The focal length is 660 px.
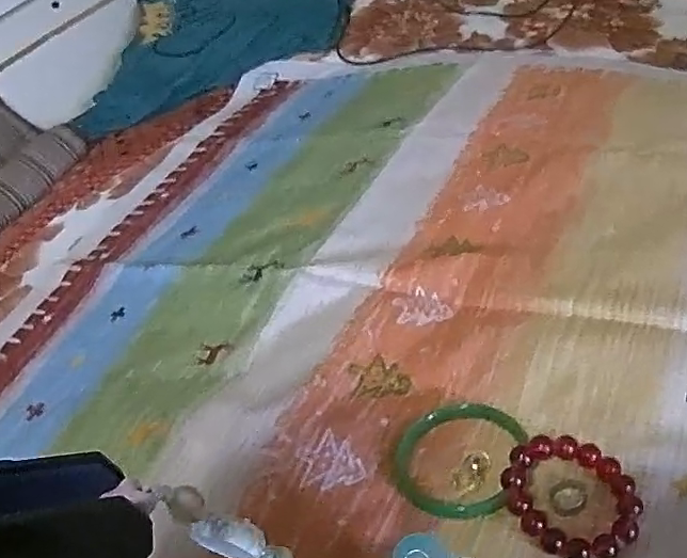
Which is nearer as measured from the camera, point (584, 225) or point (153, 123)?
point (584, 225)

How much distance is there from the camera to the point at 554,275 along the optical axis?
17.04 inches

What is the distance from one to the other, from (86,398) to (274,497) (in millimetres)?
206

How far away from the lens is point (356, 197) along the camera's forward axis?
57.6 centimetres

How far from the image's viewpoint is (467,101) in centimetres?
67.4

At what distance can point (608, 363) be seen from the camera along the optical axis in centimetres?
35.9

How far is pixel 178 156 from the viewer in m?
0.803

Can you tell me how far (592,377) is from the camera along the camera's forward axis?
35.6 centimetres

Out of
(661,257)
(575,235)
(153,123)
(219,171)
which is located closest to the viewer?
(661,257)

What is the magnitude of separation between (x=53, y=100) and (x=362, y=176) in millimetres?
743

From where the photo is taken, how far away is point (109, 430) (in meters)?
0.434

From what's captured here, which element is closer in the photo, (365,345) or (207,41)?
(365,345)

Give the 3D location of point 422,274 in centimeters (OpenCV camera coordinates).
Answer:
(5.7, -0.3, 47.1)

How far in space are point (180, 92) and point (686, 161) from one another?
712mm

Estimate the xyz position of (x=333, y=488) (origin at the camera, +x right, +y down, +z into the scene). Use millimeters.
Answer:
(-7, 114, 347)

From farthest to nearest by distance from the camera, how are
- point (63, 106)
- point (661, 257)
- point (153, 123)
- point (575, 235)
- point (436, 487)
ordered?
point (63, 106) → point (153, 123) → point (575, 235) → point (661, 257) → point (436, 487)

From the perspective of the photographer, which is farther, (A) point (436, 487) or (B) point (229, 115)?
(B) point (229, 115)

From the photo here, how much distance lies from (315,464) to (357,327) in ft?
0.370

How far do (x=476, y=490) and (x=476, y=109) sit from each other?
1.459ft

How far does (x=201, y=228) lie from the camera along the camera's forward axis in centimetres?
62.5

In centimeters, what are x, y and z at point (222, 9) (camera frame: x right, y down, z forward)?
(-19.9, -43.9, 98.1)

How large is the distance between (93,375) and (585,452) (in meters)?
0.373

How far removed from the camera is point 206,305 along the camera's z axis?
1.697ft
